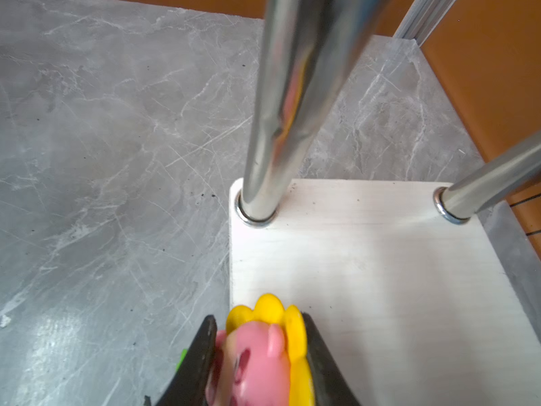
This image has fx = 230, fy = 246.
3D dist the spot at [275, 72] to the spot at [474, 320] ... 19.1 centimetres
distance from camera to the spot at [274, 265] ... 14.4 centimetres
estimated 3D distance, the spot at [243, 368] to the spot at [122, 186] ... 20.2 centimetres
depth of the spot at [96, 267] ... 17.9 centimetres
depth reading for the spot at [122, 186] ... 21.0 centimetres
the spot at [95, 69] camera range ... 25.8 centimetres
